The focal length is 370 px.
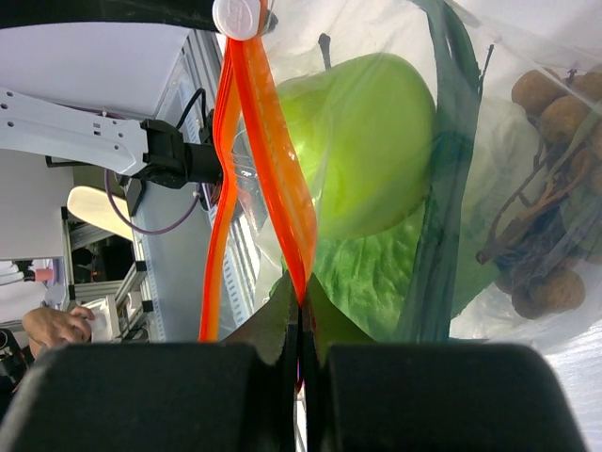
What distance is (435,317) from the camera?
173 millimetres

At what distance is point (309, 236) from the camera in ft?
0.43

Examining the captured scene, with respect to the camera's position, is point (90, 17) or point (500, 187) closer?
point (90, 17)

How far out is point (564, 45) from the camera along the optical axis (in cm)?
25.4

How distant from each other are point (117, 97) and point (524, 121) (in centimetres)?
81.4

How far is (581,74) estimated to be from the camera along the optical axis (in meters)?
0.25

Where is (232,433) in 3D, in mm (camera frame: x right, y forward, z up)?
(-6, 31, -17)

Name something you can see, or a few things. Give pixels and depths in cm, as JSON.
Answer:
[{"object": "zipper strip", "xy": [282, 217], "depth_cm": 12.5}]

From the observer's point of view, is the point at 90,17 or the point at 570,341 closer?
the point at 90,17

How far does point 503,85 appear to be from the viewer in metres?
0.29

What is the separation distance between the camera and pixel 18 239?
2424 millimetres

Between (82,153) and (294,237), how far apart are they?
17.19 inches

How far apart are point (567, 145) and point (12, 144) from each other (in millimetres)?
526

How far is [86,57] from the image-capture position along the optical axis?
703mm

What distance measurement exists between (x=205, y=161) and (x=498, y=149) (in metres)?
0.43

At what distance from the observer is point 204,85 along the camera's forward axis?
672 millimetres

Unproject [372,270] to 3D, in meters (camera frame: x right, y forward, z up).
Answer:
(0.034, 0.184, -0.020)

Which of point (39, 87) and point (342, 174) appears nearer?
point (342, 174)
